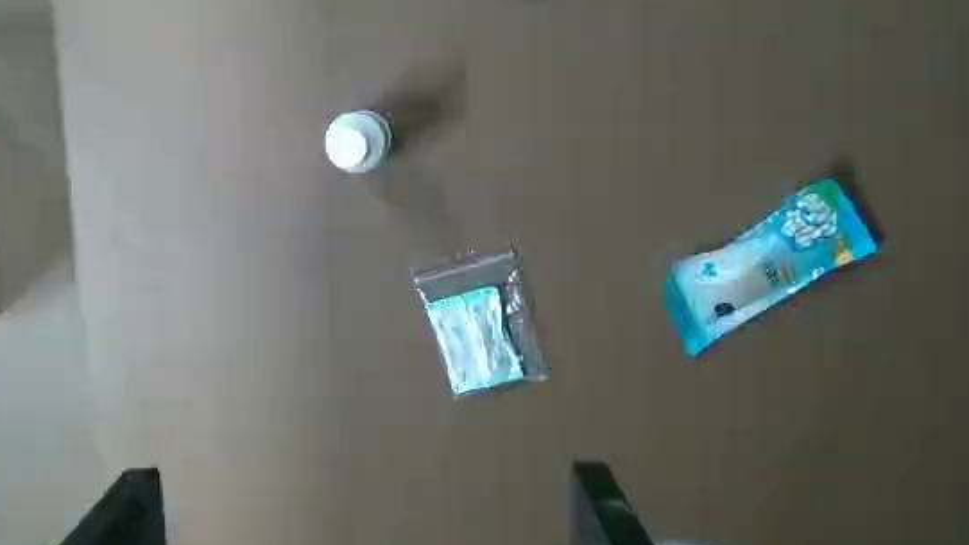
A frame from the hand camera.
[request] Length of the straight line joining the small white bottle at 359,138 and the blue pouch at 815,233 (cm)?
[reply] About 38.3 centimetres.
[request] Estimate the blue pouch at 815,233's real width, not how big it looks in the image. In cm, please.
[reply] Somewhere near 6.6 centimetres.
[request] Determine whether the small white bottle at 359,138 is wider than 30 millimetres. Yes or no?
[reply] Yes
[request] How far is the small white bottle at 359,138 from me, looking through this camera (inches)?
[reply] Maybe 19.8 inches.
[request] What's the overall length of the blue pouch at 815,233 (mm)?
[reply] Maybe 168 millimetres.
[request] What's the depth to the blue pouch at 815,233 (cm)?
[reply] 56.8 centimetres, roughly.
